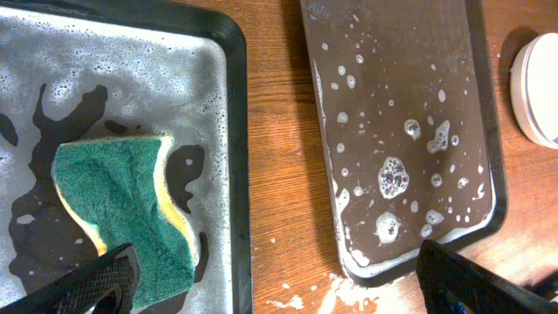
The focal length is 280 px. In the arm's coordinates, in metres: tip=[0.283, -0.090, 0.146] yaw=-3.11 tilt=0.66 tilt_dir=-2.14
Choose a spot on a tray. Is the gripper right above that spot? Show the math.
Tray: at (136, 59)
Spot straight below the gripper: (203, 210)
Offset right in the image ≈ -0.056 m
Offset up in the image ≈ 0.118 m
Image right, in the arm's axes = (cos(yaw), sin(yaw)) = (cos(-3.11), sin(-3.11)) = (-1.000, -0.032)
Image up, in the arm's axes = (-sin(yaw), cos(yaw)) = (0.032, -1.000)
Move = offset right × image right + offset up × image up = -0.056 × (-1.000, -0.032) + 0.118 × (0.032, -1.000) = (0.060, -0.116) m
Goal = tip + move = (0.283, -0.090) + (0.060, -0.116) = (0.343, -0.206) m
Distance to move = √(0.060² + (-0.116)²) = 0.131 m
Lined up (within 0.02 m)? 0.131 ≥ 0.02, so no
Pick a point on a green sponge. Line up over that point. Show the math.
Green sponge: at (105, 169)
Spot straight below the gripper: (203, 210)
Offset right in the image ≈ -0.069 m
Offset up in the image ≈ 0.031 m
Image right, in the arm's axes = (cos(yaw), sin(yaw)) = (cos(-3.11), sin(-3.11)) = (-1.000, -0.032)
Image up, in the arm's axes = (-sin(yaw), cos(yaw)) = (0.032, -1.000)
Move = offset right × image right + offset up × image up = -0.069 × (-1.000, -0.032) + 0.031 × (0.032, -1.000) = (0.070, -0.029) m
Goal = tip + move = (0.283, -0.090) + (0.070, -0.029) = (0.353, -0.119) m
Distance to move = √(0.070² + (-0.029)²) = 0.076 m
Already lined up (within 0.02 m)? 0.076 ≥ 0.02, so no
